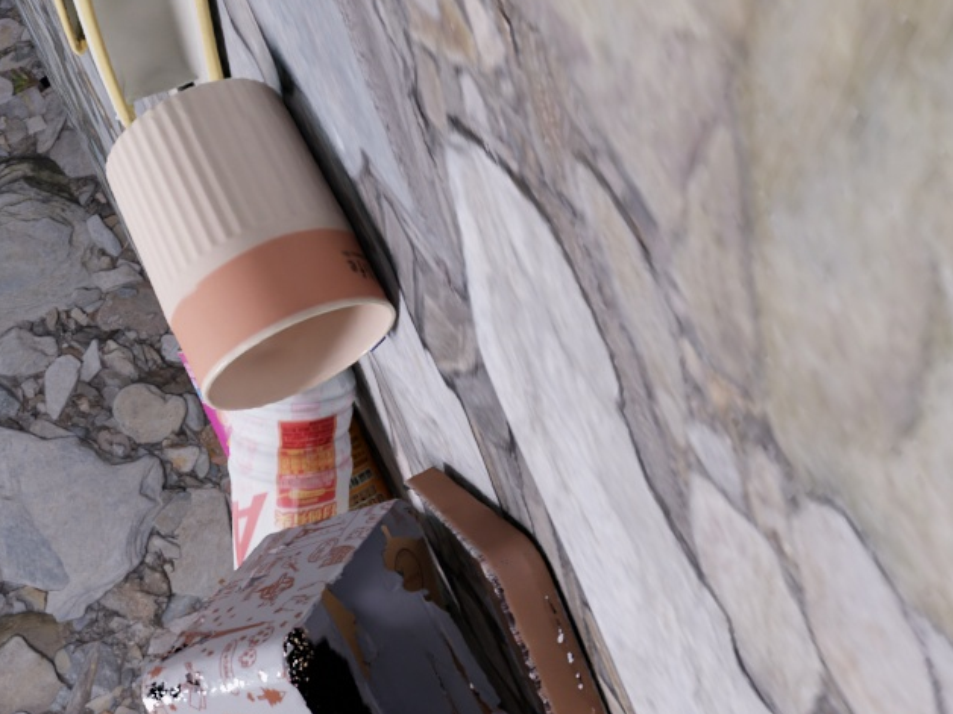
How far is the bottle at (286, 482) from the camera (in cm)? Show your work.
Edge pixels: (349, 371), (235, 568)
True size ≈ 12.4 cm
Size in pixels = √((349 - 235)² + (568 - 371)²) = 228 px
Focal length ≈ 1390 px
Distance from the camera = focal length · true size / size in pixels = 1390 · 12.4 / 228 = 75.6 cm
